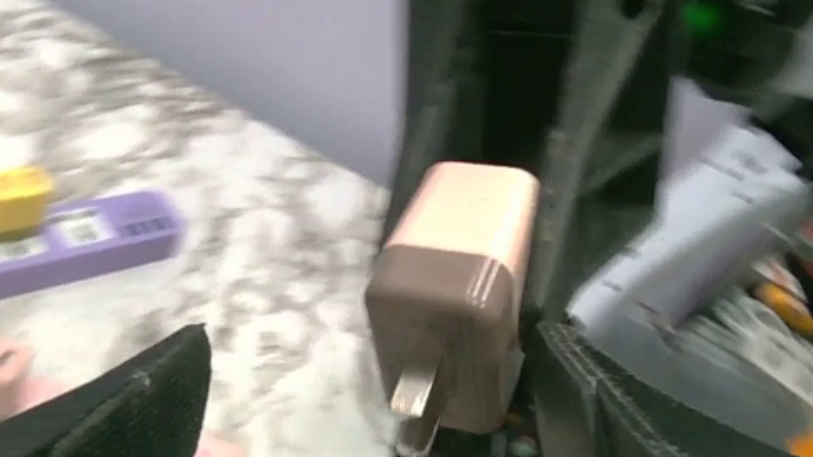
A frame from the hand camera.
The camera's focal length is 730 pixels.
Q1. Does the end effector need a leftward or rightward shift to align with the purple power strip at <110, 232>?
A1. left

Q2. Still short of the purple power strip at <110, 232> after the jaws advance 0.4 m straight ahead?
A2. no

